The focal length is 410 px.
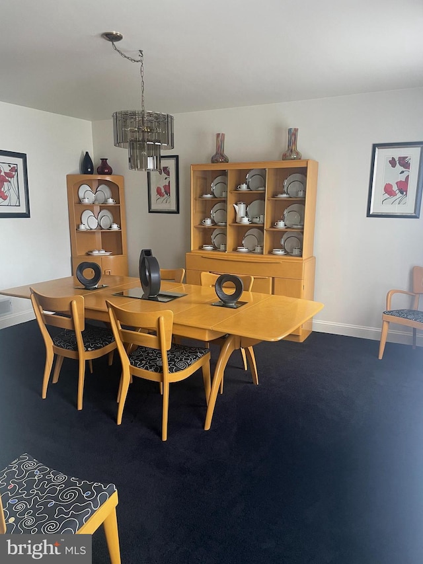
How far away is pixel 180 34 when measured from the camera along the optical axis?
8.66 feet

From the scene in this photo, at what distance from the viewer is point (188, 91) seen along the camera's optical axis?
4.01 m

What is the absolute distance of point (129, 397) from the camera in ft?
10.1

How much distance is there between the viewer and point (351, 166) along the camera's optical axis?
166 inches

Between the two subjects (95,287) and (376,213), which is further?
(376,213)

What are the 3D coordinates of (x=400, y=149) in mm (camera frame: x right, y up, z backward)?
(1836, 1288, -3971)

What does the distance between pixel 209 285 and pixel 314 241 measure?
1.55 metres

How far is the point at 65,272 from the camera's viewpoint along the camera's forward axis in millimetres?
5539

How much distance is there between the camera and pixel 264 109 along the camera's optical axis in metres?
4.54

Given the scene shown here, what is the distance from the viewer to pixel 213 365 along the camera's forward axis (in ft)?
11.9

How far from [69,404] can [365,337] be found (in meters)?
3.06

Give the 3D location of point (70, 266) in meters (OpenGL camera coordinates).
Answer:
(-1.92, 0.22, -5.58)

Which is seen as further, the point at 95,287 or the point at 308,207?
the point at 308,207

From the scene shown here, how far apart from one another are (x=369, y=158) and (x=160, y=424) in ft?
10.6

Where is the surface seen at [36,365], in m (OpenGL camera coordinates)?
(-1.57, -0.75, -3.66)

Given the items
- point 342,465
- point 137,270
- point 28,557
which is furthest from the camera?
point 137,270

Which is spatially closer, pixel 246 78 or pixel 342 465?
pixel 342 465

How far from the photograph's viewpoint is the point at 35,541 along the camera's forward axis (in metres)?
1.23

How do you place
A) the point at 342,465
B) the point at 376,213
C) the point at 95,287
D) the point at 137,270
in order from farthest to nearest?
1. the point at 137,270
2. the point at 376,213
3. the point at 95,287
4. the point at 342,465

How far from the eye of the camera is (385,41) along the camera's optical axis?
2756mm

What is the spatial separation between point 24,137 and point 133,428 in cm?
375

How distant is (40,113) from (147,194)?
1.56 meters

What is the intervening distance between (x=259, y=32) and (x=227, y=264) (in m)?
2.40
